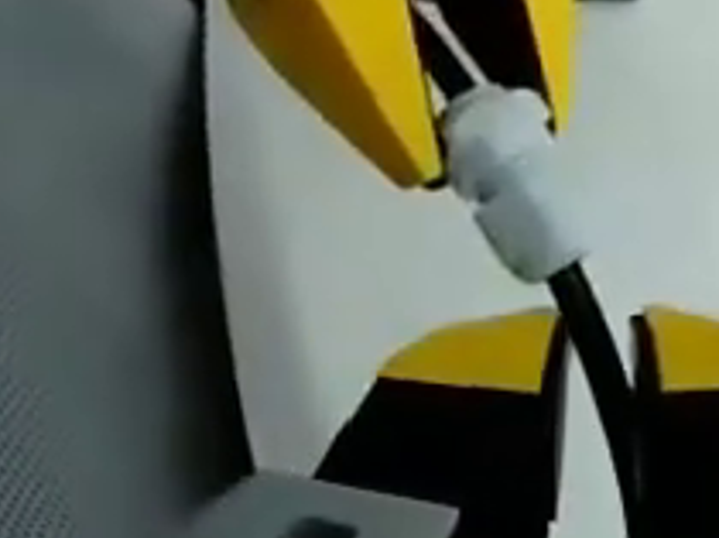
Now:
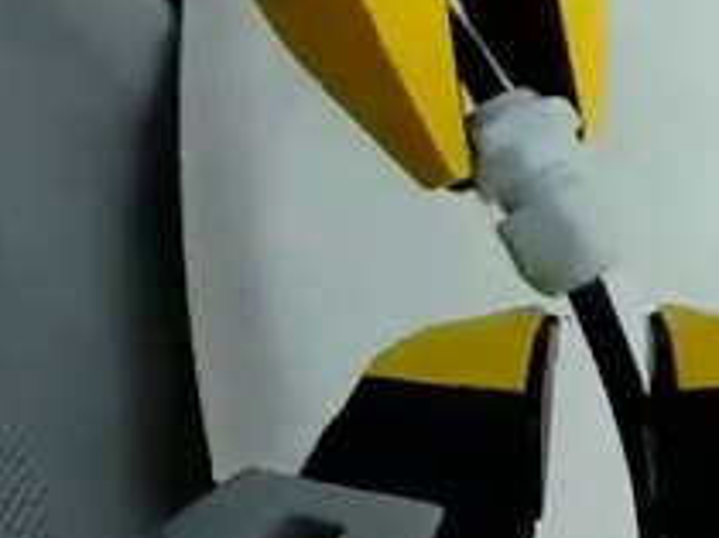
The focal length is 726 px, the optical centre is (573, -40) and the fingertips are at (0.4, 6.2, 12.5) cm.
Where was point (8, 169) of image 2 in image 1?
[47, 169]
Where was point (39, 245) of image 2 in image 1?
[76, 248]
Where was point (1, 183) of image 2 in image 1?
[41, 182]
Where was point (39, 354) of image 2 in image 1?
[79, 354]
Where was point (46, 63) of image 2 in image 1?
[78, 72]
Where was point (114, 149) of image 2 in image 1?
[150, 151]
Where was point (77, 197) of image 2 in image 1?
[113, 199]
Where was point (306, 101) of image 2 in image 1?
[289, 108]
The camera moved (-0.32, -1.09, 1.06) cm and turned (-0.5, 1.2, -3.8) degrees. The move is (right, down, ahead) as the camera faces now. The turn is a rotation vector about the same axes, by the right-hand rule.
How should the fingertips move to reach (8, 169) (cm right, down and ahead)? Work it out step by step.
In image 1: (47, 169)
Lens distortion: too large to triangulate
Estimated depth ≈ 19.3 cm
Right of the camera ≈ -20.2 cm
Down from the camera ≈ 7.5 cm
Offset = (right, down, depth) - fingertips = (-20.2, 7.5, 19.3) - (0.4, 6.2, 12.5) = (-20.6, 1.3, 6.8) cm
Between the fingers? no
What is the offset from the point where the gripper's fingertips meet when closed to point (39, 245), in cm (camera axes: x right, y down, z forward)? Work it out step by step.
In image 1: (76, 248)
Lens distortion: too large to triangulate
Estimated depth ≈ 19.4 cm
Right of the camera ≈ -19.2 cm
Down from the camera ≈ 10.2 cm
Offset = (right, down, depth) - fingertips = (-19.2, 10.2, 19.4) - (0.4, 6.2, 12.5) = (-19.6, 4.0, 6.9) cm
Between the fingers? no
